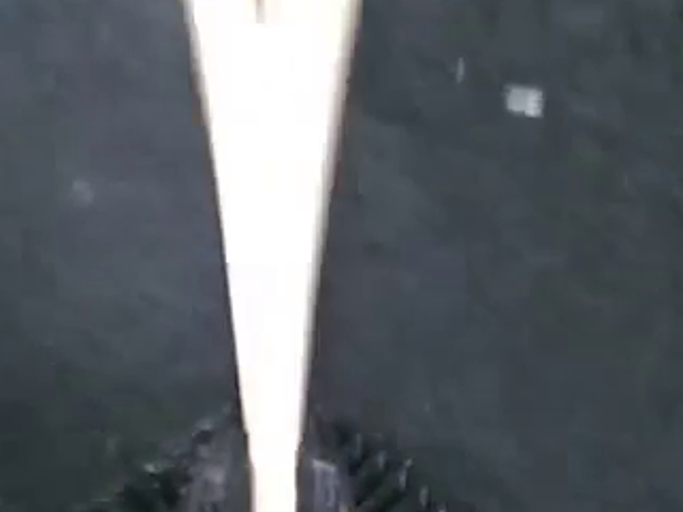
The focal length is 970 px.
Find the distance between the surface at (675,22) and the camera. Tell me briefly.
The surface at (675,22) is at a depth of 10.8 centimeters.
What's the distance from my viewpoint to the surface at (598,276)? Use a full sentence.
The camera's distance to the surface at (598,276) comes out to 11.6 centimeters.
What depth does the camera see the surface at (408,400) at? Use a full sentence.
The estimated depth of the surface at (408,400) from the camera is 11.9 centimeters.
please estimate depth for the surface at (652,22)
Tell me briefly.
The surface at (652,22) is at a depth of 10.7 centimeters.
